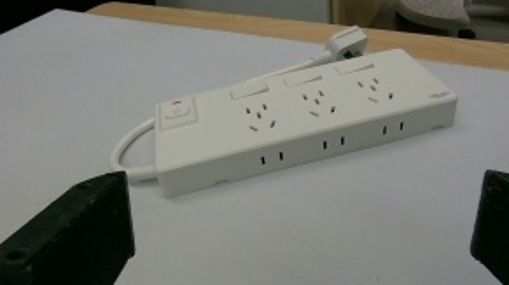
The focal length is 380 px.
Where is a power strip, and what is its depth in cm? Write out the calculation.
Location: (247, 130)
Edge pixels: (156, 152), (440, 81)
Apparent size = √((440 − 156)² + (152 − 81)²) = 293 px
Actual size ≈ 20.9 cm
Distance = focal length × actual size / apparent size = 380 × 20.9 / 293 = 27.1 cm
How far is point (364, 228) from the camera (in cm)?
22.0
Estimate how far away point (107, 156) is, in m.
0.30
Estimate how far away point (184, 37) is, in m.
0.46
